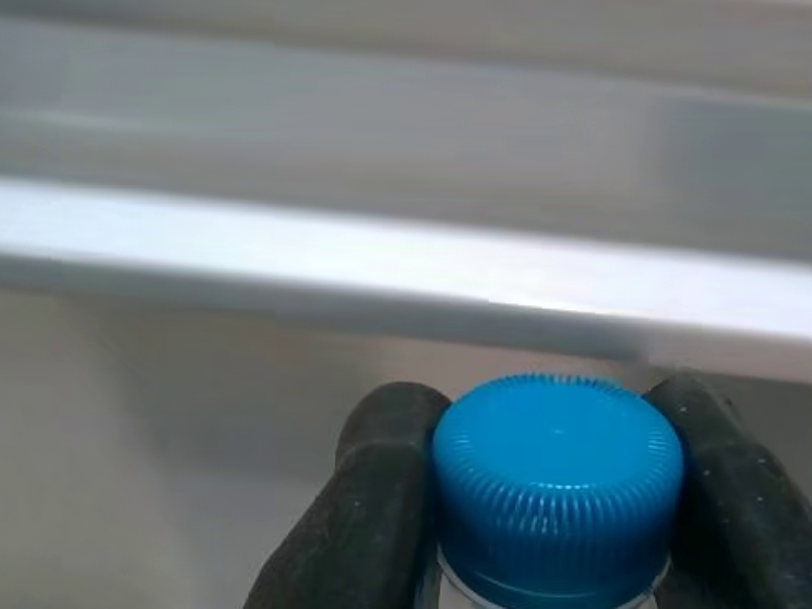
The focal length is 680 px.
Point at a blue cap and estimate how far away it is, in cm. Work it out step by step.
Pixel: (561, 468)
Opposite edges: (441, 495), (677, 495)
Size in pixels = 677 - 441 = 236 px
Actual size ~ 2.6 cm
Distance = focal length * actual size / size in pixels = 680 * 2.6 / 236 = 7.5 cm
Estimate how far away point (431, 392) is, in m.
0.092
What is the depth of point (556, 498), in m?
0.070
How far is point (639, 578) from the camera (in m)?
0.076
